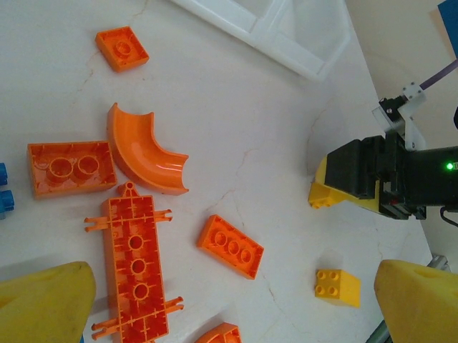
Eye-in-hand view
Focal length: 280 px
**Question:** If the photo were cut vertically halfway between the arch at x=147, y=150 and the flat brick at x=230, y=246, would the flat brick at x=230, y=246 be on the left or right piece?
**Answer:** right

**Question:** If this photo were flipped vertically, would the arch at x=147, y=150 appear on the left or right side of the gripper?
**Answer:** left

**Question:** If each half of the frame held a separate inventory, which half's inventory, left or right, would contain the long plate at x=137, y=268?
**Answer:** left

